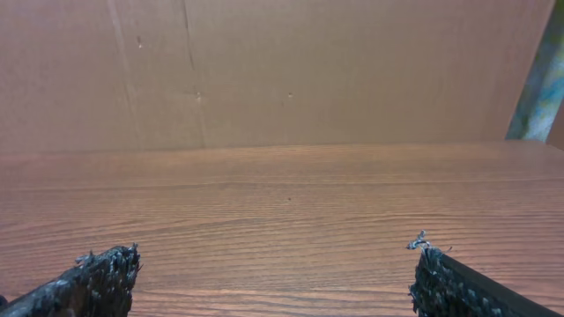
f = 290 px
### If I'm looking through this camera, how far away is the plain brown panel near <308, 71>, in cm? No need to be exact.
57cm, roughly.

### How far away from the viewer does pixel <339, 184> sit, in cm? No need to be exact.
That's 48cm.

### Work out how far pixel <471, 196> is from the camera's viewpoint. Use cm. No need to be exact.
It's about 44cm away.

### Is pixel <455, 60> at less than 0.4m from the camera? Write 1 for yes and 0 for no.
0

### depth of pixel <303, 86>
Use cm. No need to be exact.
Roughly 59cm from the viewpoint.

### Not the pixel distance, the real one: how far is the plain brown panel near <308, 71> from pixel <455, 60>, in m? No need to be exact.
Just about 0.29m.

